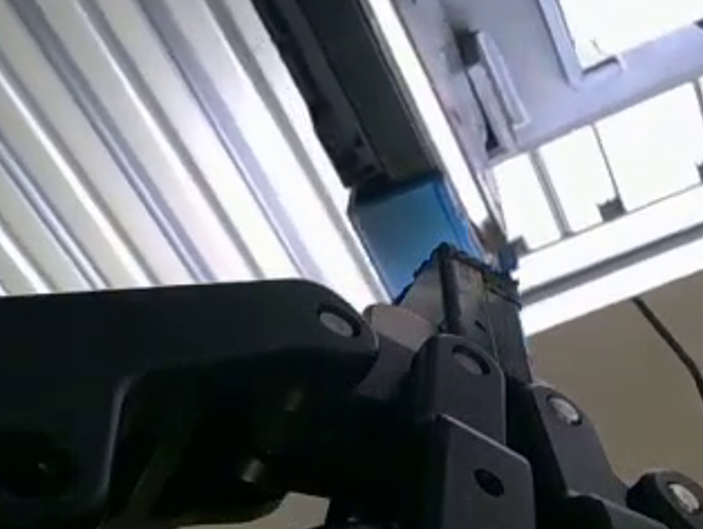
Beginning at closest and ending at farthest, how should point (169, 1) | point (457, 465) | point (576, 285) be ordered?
point (457, 465) < point (169, 1) < point (576, 285)

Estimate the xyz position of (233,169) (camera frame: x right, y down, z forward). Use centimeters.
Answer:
(-4.4, -3.5, 34.3)

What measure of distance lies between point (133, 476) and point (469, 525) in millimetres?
36

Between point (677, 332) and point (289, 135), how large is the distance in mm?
1020

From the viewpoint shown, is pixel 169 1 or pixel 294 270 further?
pixel 294 270

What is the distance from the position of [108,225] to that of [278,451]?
27.0 cm

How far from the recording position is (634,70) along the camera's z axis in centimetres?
30.4

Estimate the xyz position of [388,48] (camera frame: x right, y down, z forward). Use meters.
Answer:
(0.007, -0.039, 0.163)

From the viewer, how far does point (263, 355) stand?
0.328ft

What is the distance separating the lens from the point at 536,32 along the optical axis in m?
0.30

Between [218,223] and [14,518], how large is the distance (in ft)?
0.95

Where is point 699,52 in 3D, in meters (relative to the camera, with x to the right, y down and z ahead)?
(0.119, -0.072, 0.300)

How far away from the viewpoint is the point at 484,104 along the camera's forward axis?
11.95 inches

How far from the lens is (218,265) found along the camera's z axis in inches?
14.33

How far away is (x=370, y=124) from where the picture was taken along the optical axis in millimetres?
168

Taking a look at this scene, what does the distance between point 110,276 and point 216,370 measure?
287 millimetres

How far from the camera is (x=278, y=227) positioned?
354 millimetres

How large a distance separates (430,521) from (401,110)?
0.325ft

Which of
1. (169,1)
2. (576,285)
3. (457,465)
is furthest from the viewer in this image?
(576,285)

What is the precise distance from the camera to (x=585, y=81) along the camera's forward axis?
0.31m

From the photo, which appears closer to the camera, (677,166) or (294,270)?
(677,166)

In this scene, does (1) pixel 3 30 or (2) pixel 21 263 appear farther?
(2) pixel 21 263

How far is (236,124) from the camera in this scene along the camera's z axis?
33.5 centimetres
